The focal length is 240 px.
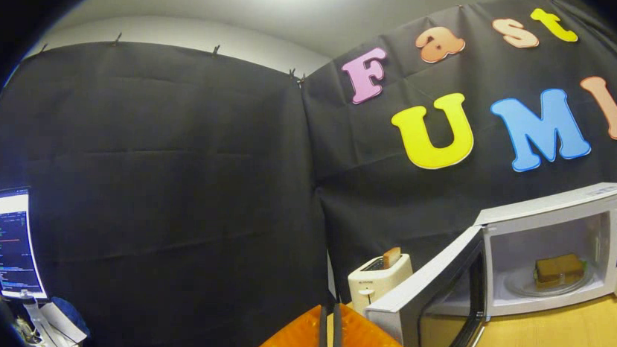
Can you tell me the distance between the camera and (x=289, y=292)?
86.9 cm

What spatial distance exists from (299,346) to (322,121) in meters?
1.21

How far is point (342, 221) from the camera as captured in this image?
108.2 cm

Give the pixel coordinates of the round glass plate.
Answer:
[548, 284]

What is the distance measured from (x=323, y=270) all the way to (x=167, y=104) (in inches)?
41.33

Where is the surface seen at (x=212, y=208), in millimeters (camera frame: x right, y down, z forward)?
(-341, 131, 807)

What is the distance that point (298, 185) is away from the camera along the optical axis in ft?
3.59

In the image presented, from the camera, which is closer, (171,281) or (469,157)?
(171,281)

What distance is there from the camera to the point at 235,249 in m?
0.80

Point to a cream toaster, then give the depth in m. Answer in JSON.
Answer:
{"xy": [378, 278], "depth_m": 0.474}

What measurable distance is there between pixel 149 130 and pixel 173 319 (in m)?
0.74

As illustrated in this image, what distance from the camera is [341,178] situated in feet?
3.66

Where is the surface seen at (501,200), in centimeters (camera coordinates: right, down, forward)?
(63.8, 7.5, 62.4)

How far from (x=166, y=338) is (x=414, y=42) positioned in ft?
5.45

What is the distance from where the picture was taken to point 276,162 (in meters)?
1.05

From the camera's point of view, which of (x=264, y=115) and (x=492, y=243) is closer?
(x=492, y=243)

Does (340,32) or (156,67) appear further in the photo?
(340,32)

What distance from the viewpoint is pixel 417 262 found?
2.668ft

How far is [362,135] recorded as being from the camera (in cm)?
106.3
